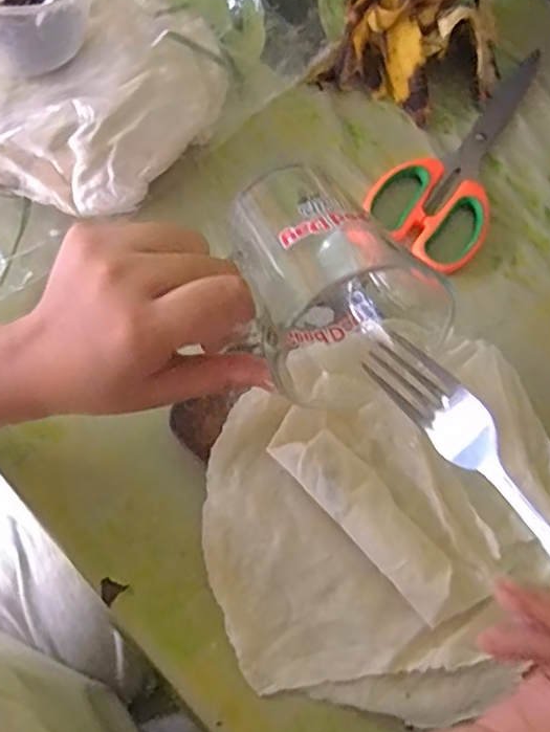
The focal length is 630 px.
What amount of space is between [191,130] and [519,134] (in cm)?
23.1

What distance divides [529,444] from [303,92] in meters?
0.28

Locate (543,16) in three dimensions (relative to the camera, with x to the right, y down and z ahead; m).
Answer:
(0.203, -0.266, 0.470)

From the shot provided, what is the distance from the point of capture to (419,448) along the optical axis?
0.34 m

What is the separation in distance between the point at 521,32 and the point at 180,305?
38.7 centimetres

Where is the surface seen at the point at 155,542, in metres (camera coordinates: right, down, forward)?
(-0.064, 0.095, 0.340)

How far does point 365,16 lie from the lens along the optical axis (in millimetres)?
420

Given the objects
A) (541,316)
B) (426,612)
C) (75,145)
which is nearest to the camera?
(426,612)

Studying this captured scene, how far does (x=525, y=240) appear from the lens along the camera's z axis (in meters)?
0.41

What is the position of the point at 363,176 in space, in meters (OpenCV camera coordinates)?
(0.058, -0.126, 0.411)

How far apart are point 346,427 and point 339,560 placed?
0.07 meters

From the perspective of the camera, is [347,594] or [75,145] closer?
[347,594]

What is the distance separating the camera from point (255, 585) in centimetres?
33.1

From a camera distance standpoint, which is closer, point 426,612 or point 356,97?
point 426,612

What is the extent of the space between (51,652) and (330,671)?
22.6 centimetres

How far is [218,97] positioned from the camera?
422mm

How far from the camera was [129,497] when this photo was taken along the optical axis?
1.132ft

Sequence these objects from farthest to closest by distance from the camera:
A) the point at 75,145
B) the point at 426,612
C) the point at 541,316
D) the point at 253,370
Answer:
1. the point at 541,316
2. the point at 75,145
3. the point at 426,612
4. the point at 253,370

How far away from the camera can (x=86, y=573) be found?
33.3 cm

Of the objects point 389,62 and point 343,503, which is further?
point 389,62

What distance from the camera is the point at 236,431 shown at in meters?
0.34

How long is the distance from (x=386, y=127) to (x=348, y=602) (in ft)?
1.01

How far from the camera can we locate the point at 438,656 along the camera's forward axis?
0.31 meters
